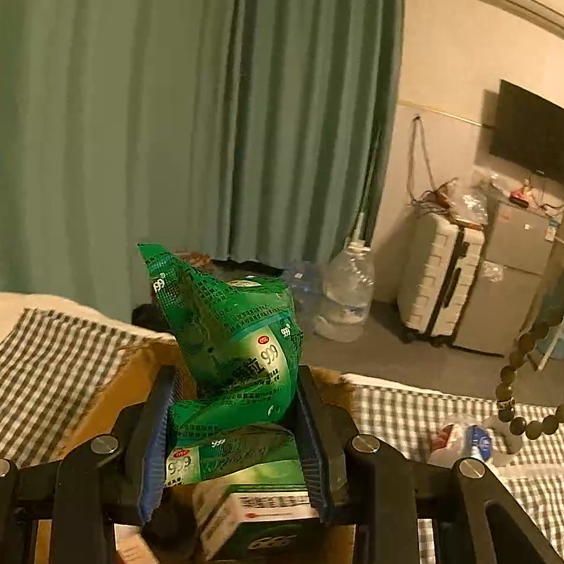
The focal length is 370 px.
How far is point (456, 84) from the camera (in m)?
1.439
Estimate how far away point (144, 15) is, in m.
0.949
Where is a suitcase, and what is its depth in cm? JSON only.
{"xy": [443, 260], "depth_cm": 145.8}
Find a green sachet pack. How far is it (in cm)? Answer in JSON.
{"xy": [238, 336], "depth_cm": 9.3}
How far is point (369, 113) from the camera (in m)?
1.683
